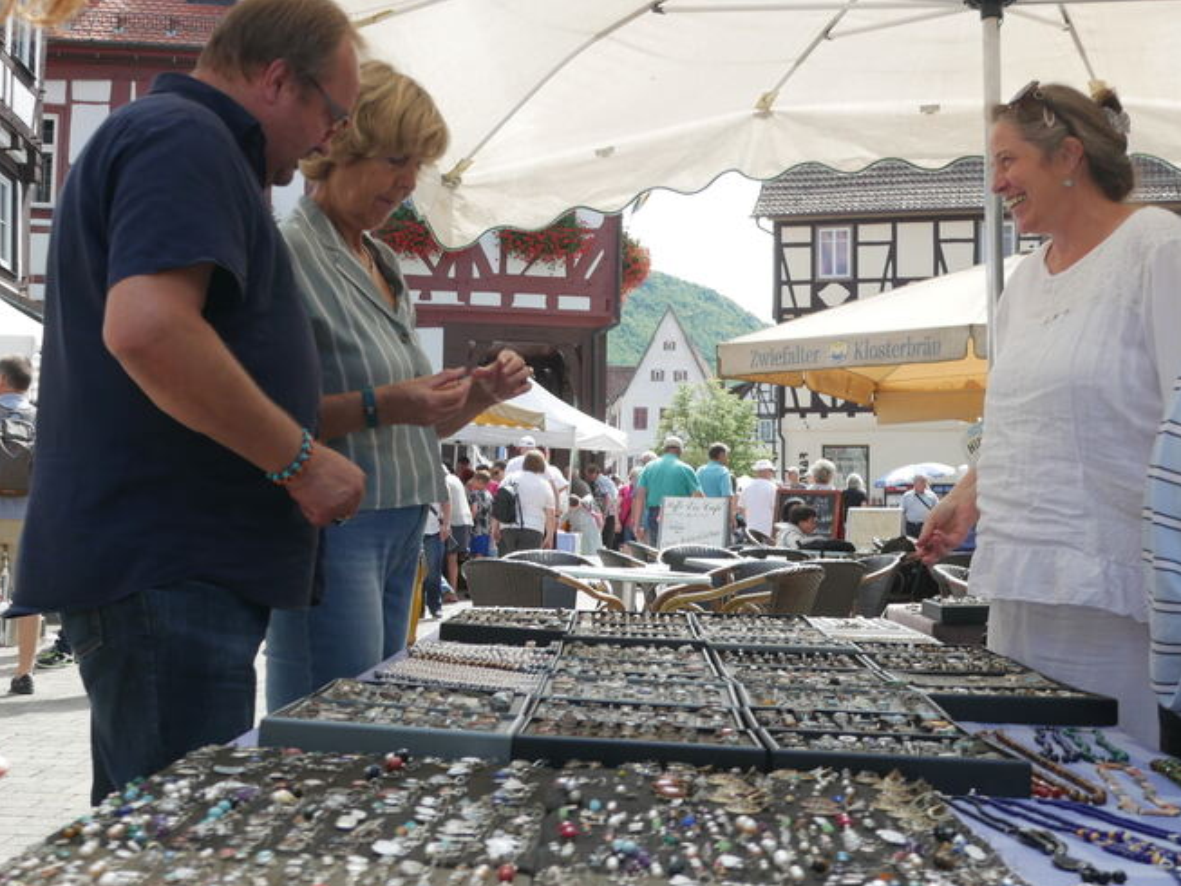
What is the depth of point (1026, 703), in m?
2.183
